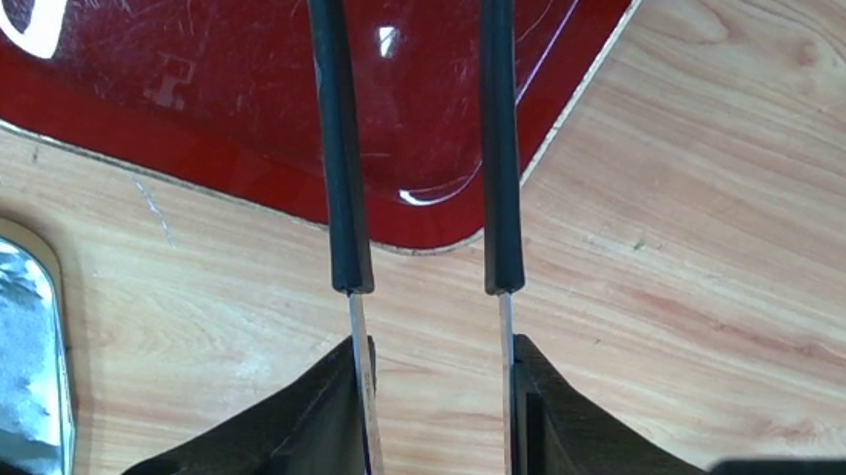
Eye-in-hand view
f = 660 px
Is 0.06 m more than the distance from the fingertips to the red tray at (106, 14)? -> No
